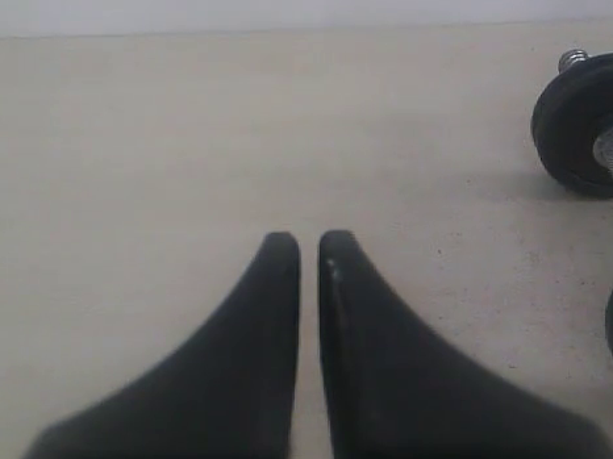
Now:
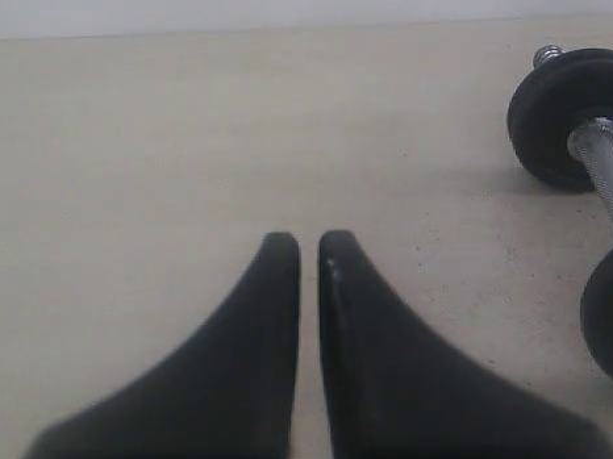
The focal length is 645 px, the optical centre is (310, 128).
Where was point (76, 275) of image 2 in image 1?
[99, 272]
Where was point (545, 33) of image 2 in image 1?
[571, 37]
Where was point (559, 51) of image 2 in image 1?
[585, 56]
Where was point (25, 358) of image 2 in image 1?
[48, 352]
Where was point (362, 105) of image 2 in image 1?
[383, 107]
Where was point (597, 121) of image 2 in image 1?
out of view
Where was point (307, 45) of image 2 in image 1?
[328, 46]
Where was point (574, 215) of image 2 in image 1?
[598, 221]
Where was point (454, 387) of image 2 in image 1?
on the gripper
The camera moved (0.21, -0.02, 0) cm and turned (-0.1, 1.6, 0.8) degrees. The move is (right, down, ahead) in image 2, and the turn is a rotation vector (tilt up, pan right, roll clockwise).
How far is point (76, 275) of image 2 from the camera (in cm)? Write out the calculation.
Same point in image 1: (99, 272)
Lens distortion: small
Corrected for the turn = (99, 272) rotated by (0.1, -1.6, -0.8) degrees = (81, 275)
Shift in x = 81 - 76 = 5 px, too small to triangulate
Depth by eye ~ 36.3 cm
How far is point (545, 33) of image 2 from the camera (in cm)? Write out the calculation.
Same point in image 1: (571, 37)
Lens distortion: small
Corrected for the turn = (571, 37) rotated by (0.1, -1.6, -0.8) degrees = (549, 33)
Shift in x = 549 - 545 = 4 px, too small to triangulate
Depth by eye ~ 59.4 cm
